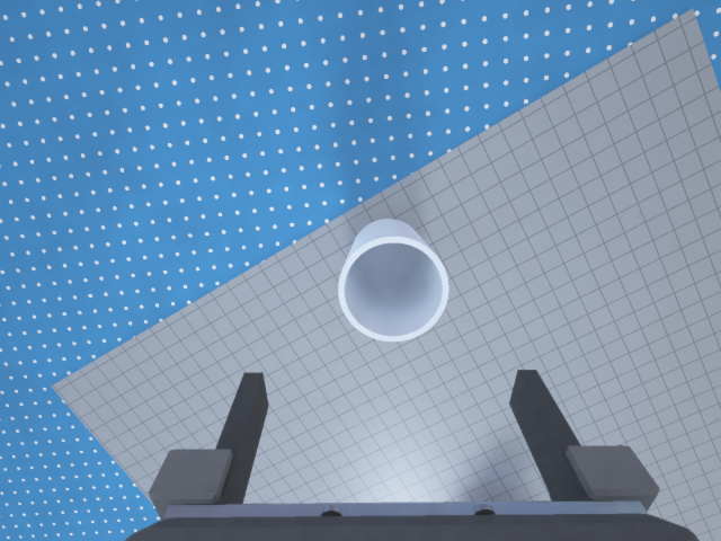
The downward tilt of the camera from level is 75°.
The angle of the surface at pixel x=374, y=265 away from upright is 90°.
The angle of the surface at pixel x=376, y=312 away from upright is 1°.
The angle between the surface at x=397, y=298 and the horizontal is 89°.
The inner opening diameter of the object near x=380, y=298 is 4.1 centimetres.
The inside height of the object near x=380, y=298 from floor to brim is 6.8 centimetres.
